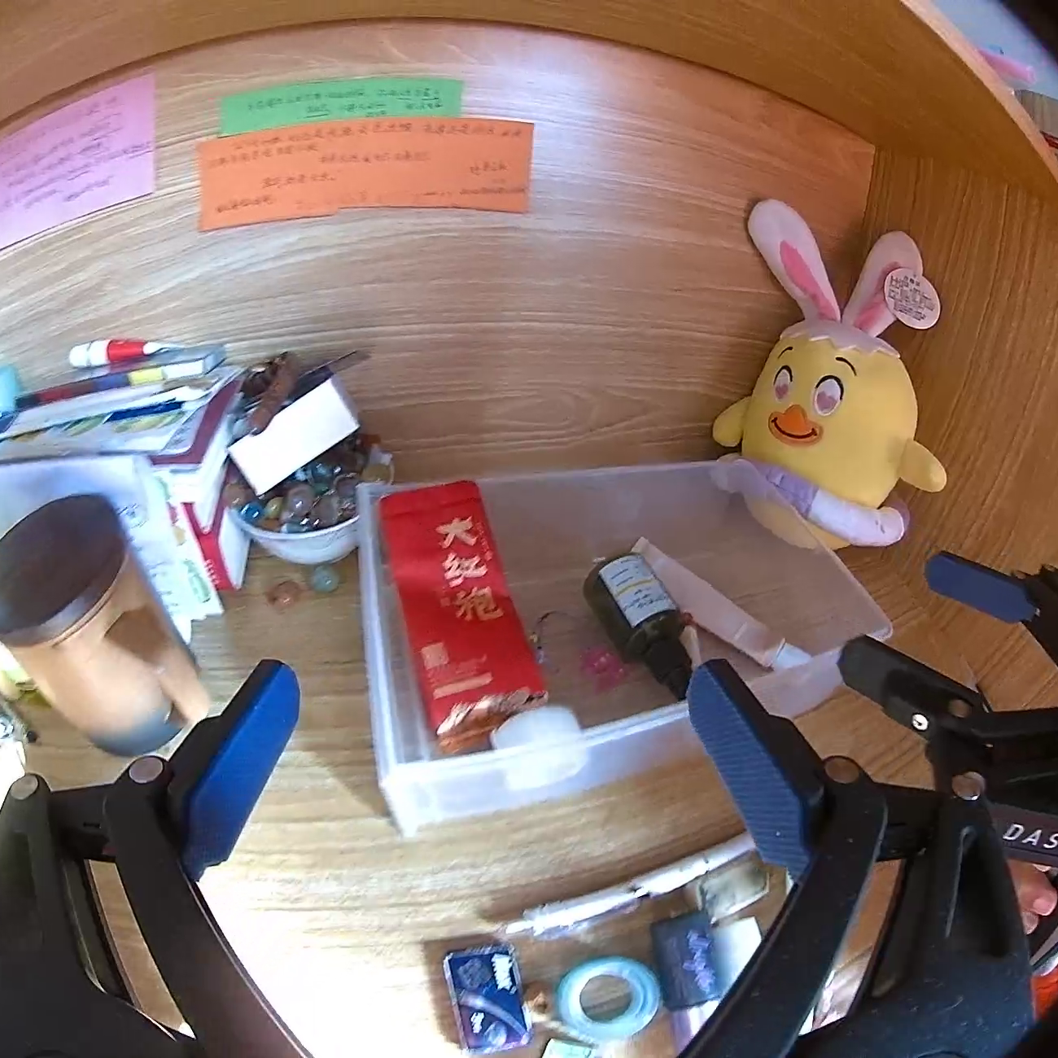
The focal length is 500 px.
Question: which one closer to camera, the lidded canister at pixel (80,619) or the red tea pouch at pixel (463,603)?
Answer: lidded canister

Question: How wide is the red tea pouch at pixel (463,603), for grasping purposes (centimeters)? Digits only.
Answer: 5.6

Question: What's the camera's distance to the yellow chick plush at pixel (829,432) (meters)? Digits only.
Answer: 0.287

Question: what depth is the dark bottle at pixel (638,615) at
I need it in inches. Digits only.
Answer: 9.8

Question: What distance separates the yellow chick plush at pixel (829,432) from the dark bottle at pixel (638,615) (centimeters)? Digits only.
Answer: 19.8

